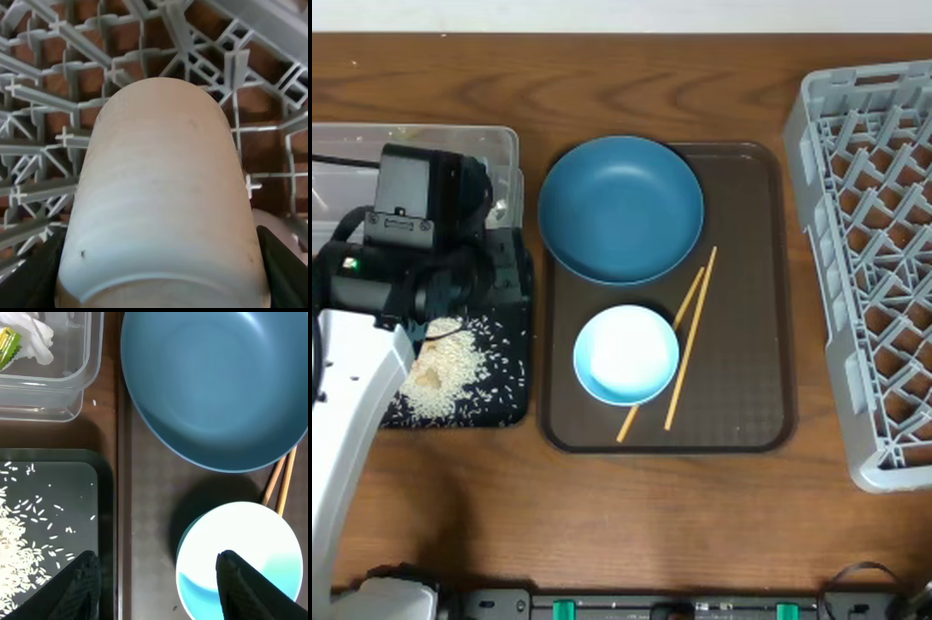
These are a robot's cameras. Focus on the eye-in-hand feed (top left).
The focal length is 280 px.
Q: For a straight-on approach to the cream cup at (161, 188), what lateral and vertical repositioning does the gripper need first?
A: 0 cm to the right; 3 cm up.
